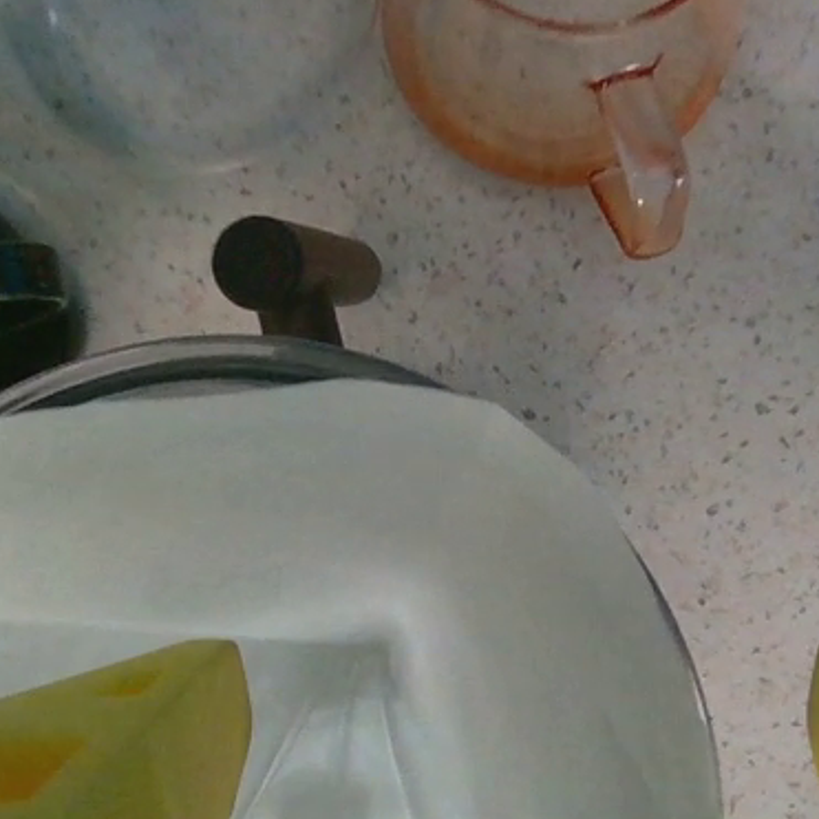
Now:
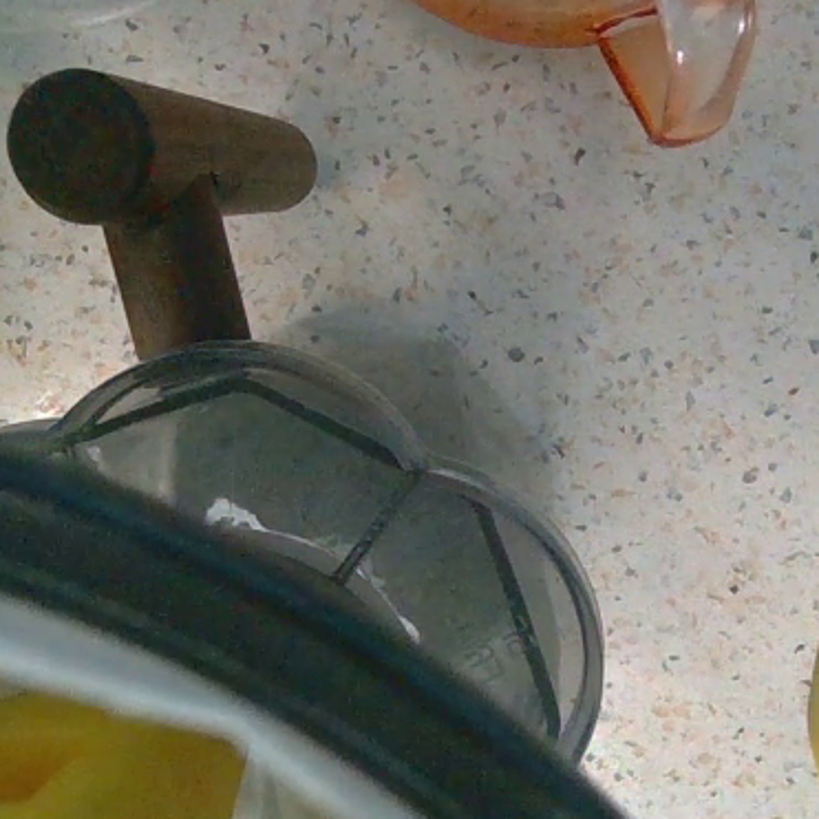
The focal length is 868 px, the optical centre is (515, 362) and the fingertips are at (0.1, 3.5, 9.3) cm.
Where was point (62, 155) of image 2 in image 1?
[248, 268]
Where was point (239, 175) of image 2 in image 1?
[343, 280]
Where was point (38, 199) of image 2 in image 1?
[228, 296]
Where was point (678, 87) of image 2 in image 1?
[639, 221]
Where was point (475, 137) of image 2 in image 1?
[499, 250]
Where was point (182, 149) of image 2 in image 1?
[316, 264]
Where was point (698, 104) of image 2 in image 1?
[653, 233]
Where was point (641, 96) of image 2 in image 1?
[619, 223]
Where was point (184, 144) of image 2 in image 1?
[317, 261]
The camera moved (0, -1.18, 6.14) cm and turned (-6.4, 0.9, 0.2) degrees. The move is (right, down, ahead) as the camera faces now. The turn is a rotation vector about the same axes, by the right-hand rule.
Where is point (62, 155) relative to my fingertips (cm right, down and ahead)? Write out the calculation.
In image 1: (248, 268)
Lens distortion: small
Corrected for the turn = (248, 268) rotated by (6.4, -0.9, -0.2) degrees = (227, 169)
Disparity in x = 227 − 62 = 165 px
Pixels from centre = 227 − 515 = -288 px
Depth = (focal length × move right − pixels from centre × move ahead) ÷ disparity = (868 × 0 − (-288) × 6.14) ÷ 165 = (0 − (-1768.32)) ÷ 165 = 1768.32 ÷ 165 = 10.7 cm
Right of the camera = (x − centre x) × depth ÷ focal length = (62 − 515) × 10.7 ÷ 868 = -5.6 cm
Down from the camera = (y − centre y) × depth ÷ focal length = (155 − 362) × 10.7 ÷ 868 = -2.6 cm
Offset = (right, down, depth) − fingertips = (-5.6, -2.6, 10.7) − (0.1, 3.5, 9.3) = (-5.7, -6.1, 1.4) cm
Would the fingertips close on that exact spot? no
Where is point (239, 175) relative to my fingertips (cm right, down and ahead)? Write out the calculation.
In image 1: (343, 280)
Lens distortion: small
Corrected for the turn = (343, 280) rotated by (6.4, -0.9, -0.2) degrees = (325, 181)
Disparity in x = 325 − 239 = 86 px
Pixels from centre = 325 − 515 = -190 px
Depth = (focal length × move right − pixels from centre × move ahead) ÷ disparity = (868 × 0 − (-190) × 6.14) ÷ 86 = (0 − (-1166.6)) ÷ 86 = 1166.6 ÷ 86 = 13.6 cm
Right of the camera = (x − centre x) × depth ÷ focal length = (239 − 515) × 13.6 ÷ 868 = -4.3 cm
Down from the camera = (y − centre y) × depth ÷ focal length = (175 − 362) × 13.6 ÷ 868 = -2.9 cm
Offset = (right, down, depth) − fingertips = (-4.3, -2.9, 13.6) − (0.1, 3.5, 9.3) = (-4.4, -6.4, 4.3) cm
Would the fingertips close on that exact spot? no
